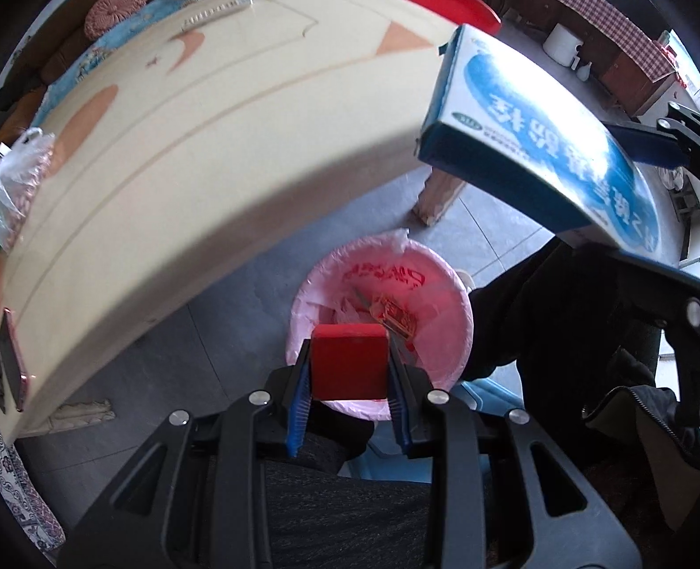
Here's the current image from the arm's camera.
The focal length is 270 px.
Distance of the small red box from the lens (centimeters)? 10.2
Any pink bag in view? Yep.
